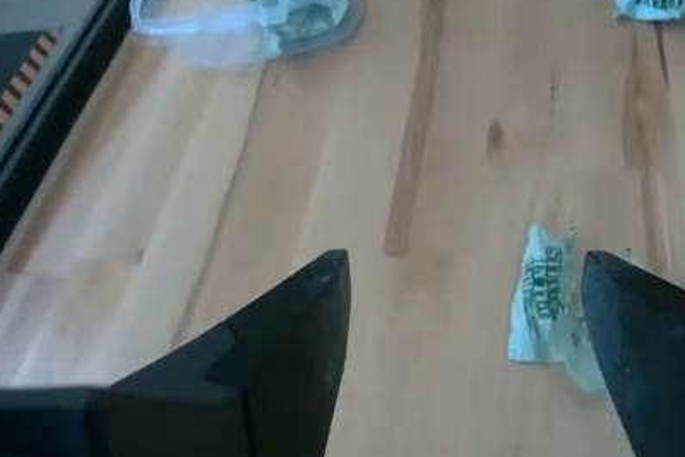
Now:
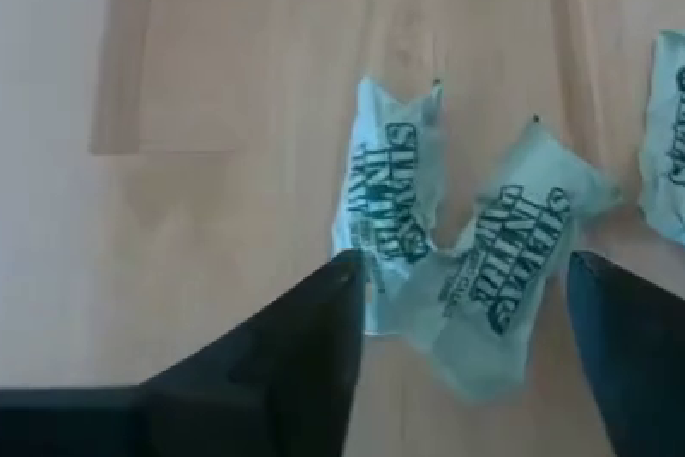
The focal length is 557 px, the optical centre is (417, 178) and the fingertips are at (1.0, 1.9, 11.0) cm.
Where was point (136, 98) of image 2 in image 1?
[408, 228]
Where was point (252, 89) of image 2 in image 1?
[471, 227]
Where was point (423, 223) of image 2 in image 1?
[563, 301]
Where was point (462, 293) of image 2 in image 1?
[582, 337]
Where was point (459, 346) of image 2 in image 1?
[583, 368]
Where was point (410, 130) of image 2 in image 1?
[557, 251]
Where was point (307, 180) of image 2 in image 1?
[499, 277]
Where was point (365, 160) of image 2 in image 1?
[533, 264]
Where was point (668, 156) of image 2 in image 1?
out of view
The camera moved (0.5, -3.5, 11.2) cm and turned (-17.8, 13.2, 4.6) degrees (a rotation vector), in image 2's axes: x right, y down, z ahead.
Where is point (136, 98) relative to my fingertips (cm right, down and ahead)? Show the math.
In image 1: (408, 228)
Lens distortion: small
Without the rotation = (408, 228) rotated by (17.8, -13.2, -4.6) degrees = (271, 57)
Disparity in x = 271 - 136 = 135 px
Pixels from centre = 271 - 417 = -146 px
Depth = (focal length * move right - pixels from centre * move ahead) / disparity = (557 * 0.5 - (-146) * 11.2) / 135 = (278.5 - (-1635.2)) / 135 = 1913.7 / 135 = 14.2 cm
Right of the camera = (x - centre x) * depth / focal length = (136 - 417) * 14.2 / 557 = -7.2 cm
Down from the camera = (y - centre y) * depth / focal length = (98 - 178) * 14.2 / 557 = -2.0 cm
From the fingertips = (right, down, depth) - fingertips = (-7.2, -2.0, 14.2) - (1.0, 1.9, 11.0) = (-8.2, -3.9, 3.2) cm
Between the fingers? no
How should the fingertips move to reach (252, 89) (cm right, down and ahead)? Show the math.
In image 1: (471, 227)
Lens distortion: small
Without the rotation = (471, 227) rotated by (17.8, -13.2, -4.6) degrees = (338, 52)
Disparity in x = 338 - 252 = 86 px
Pixels from centre = 338 - 417 = -79 px
Depth = (focal length * move right - pixels from centre * move ahead) / disparity = (557 * 0.5 - (-79) * 11.2) / 86 = (278.5 - (-884.8)) / 86 = 1163.3 / 86 = 13.5 cm
Right of the camera = (x - centre x) * depth / focal length = (252 - 417) * 13.5 / 557 = -4.0 cm
Down from the camera = (y - centre y) * depth / focal length = (89 - 178) * 13.5 / 557 = -2.2 cm
From the fingertips = (right, down, depth) - fingertips = (-4.0, -2.2, 13.5) - (1.0, 1.9, 11.0) = (-5.0, -4.1, 2.5) cm
Between the fingers? no
